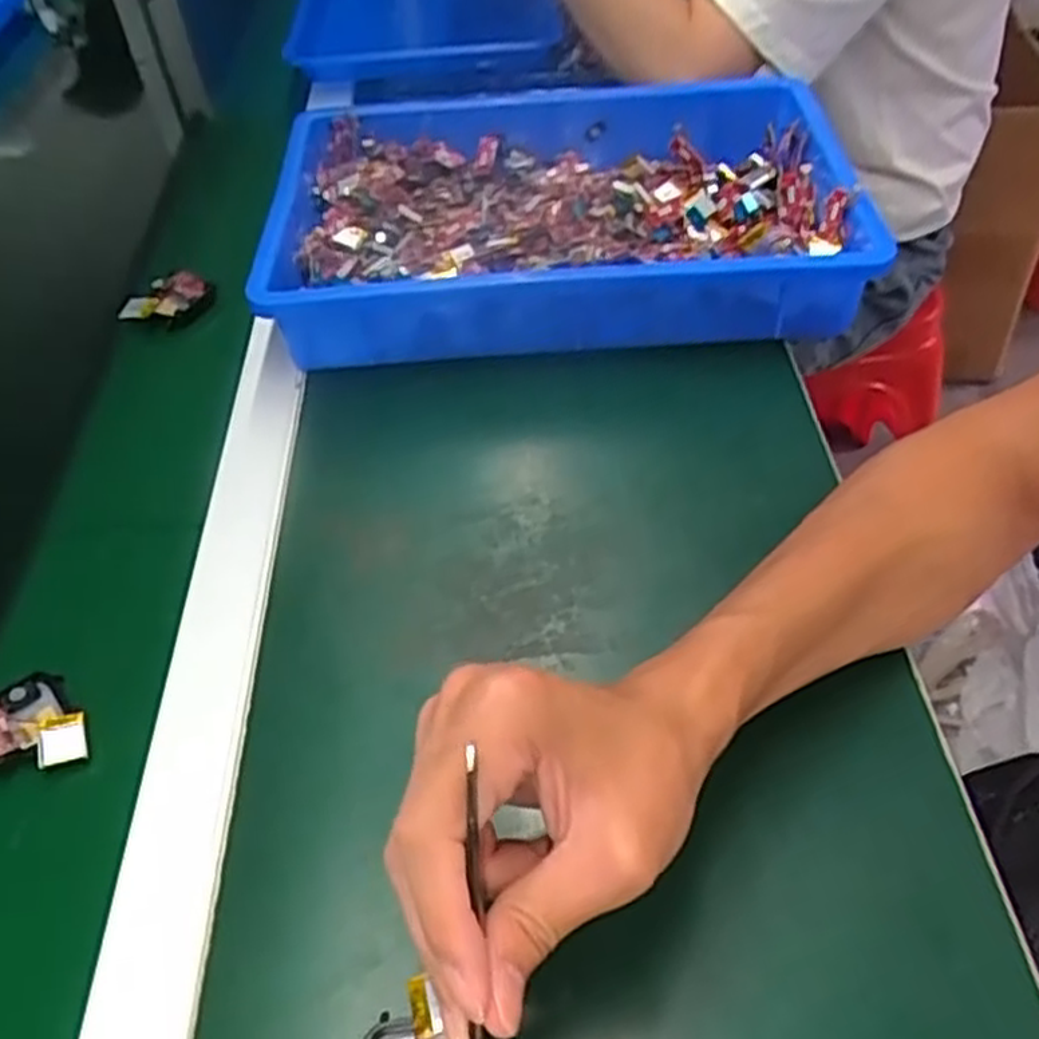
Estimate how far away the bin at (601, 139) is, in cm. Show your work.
Endpoints: (247, 277), (891, 232)
Physical span ≈ 44.1 cm
Span in the image = sqrt((891 - 247)^2 + (277 - 232)^2) = 646 px
Focal length ≈ 930 px
Depth = focal length * physical span / span in the image = 930 * 44.1 / 646 = 63.5 cm
